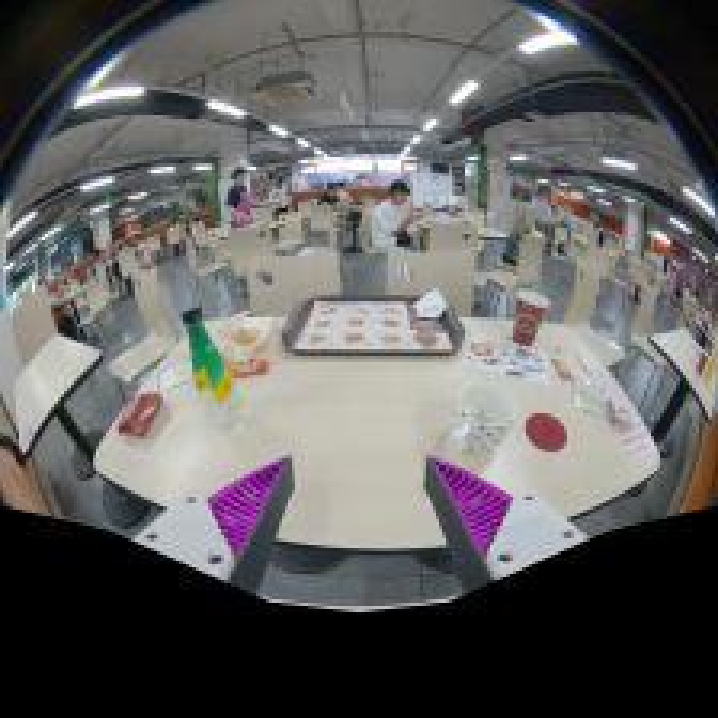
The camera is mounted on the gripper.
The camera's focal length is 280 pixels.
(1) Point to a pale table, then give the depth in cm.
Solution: [370, 434], 42.0 cm
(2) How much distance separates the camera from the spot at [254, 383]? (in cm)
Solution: 52.7 cm.
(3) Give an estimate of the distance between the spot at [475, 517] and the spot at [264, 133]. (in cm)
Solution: 736.5 cm.
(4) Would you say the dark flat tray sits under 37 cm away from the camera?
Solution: No.
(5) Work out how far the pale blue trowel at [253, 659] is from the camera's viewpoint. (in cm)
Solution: Not in this picture.
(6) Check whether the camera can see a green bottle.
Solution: Yes.
